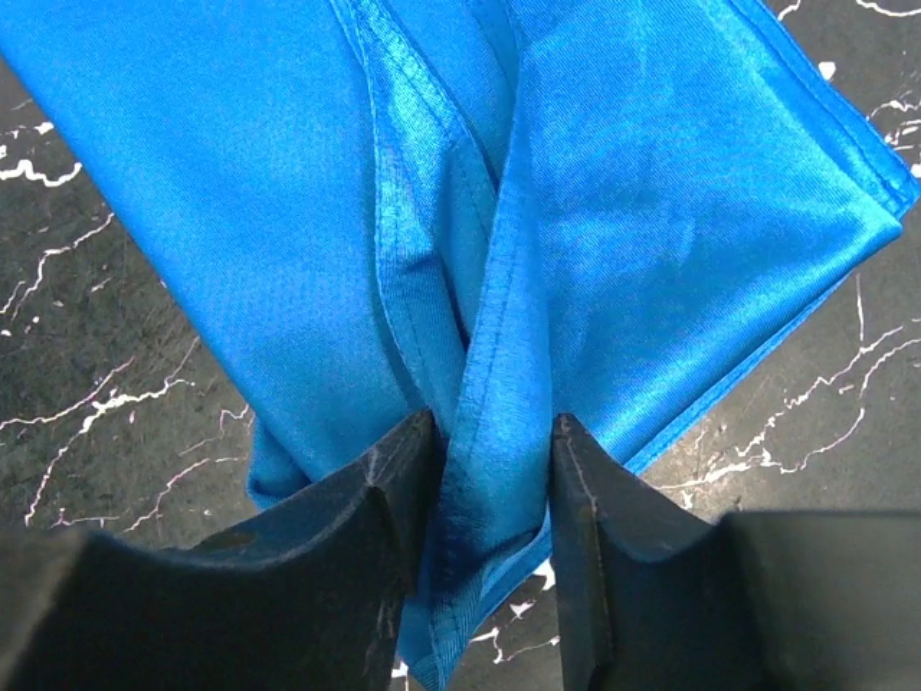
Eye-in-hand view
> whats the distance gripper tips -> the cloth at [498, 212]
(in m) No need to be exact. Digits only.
0.05
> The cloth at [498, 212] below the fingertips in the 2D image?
no
